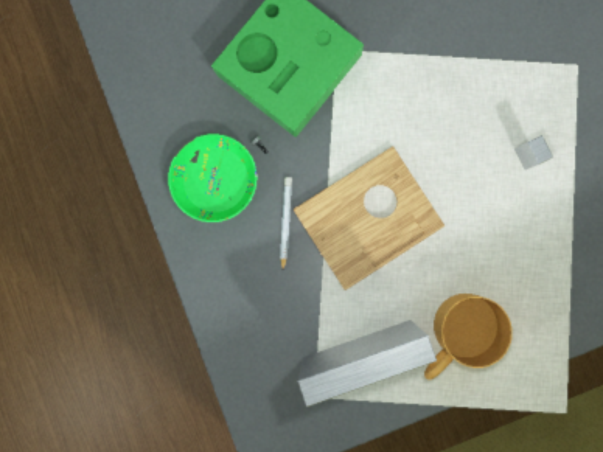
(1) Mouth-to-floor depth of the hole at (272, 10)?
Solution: 1.7 cm.
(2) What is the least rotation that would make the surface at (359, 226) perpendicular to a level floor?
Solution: 90 deg.
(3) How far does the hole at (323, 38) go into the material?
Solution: 0.5 cm.
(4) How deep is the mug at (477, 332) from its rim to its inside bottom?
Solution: 7.4 cm.
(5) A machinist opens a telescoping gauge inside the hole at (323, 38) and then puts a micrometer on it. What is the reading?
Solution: 1.9 cm.
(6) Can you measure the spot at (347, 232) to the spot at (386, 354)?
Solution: 21.3 cm.
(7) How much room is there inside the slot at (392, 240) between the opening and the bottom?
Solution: 0.5 cm.
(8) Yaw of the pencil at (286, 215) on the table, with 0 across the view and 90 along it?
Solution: 87 deg.
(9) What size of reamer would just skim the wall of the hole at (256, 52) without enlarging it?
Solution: 4.9 cm.
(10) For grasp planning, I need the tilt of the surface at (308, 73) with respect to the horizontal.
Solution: 0 deg.
